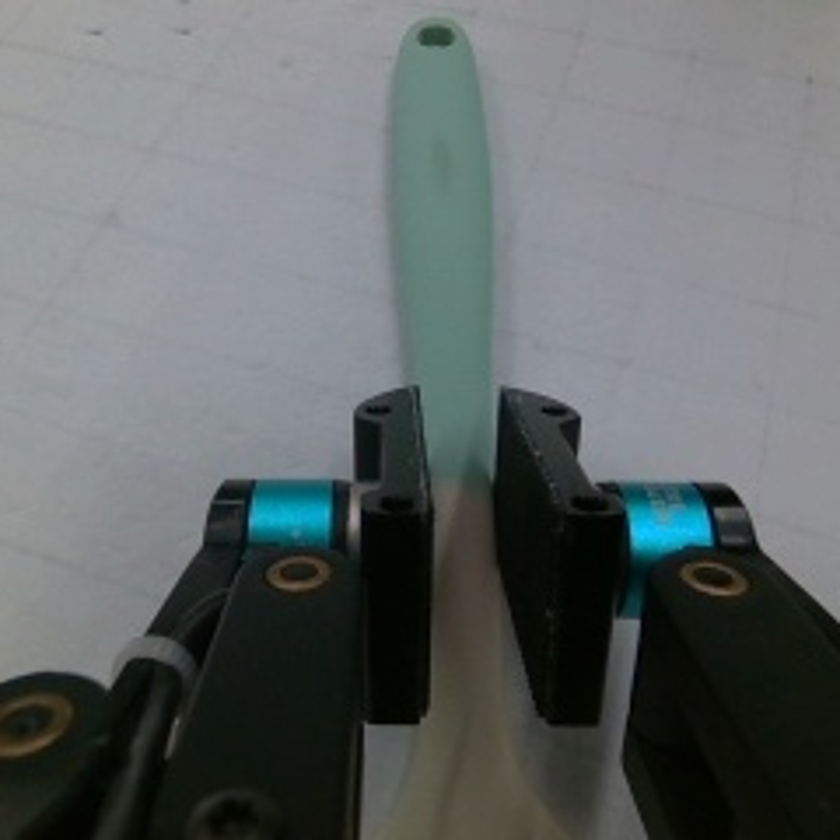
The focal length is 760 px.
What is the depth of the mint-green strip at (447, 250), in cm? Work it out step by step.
Physical span ≈ 1.6 cm
Opposite edges: (397, 250), (491, 250)
Apparent span = 491 − 397 = 94 px
Distance = focal length × physical span ÷ apparent span = 760 × 1.6 ÷ 94 = 12.9 cm
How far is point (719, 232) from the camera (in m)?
0.137
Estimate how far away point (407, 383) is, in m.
0.107
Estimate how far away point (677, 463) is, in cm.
11.6
